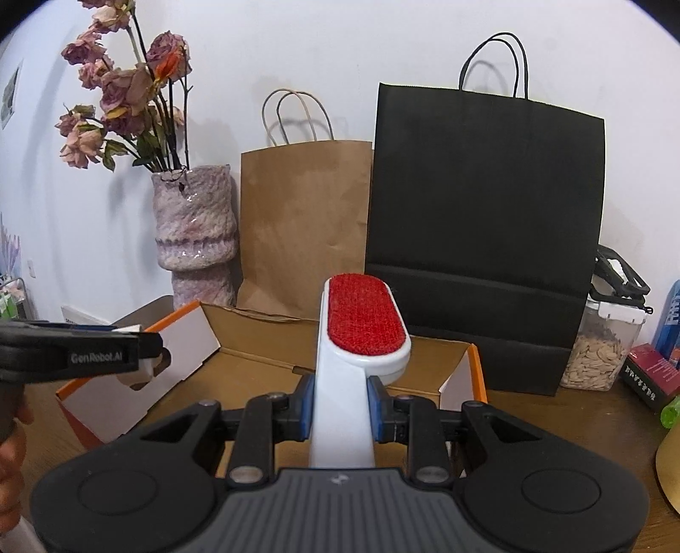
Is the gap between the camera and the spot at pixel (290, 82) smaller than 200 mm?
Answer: no
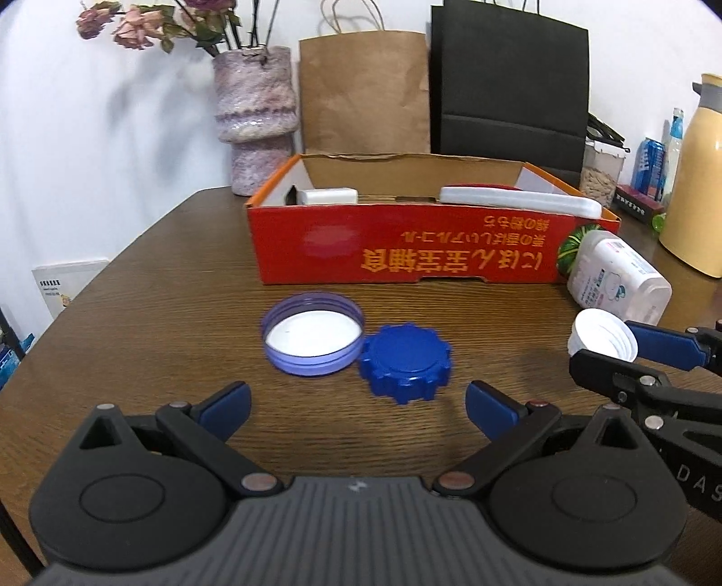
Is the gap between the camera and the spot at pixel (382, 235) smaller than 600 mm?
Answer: yes
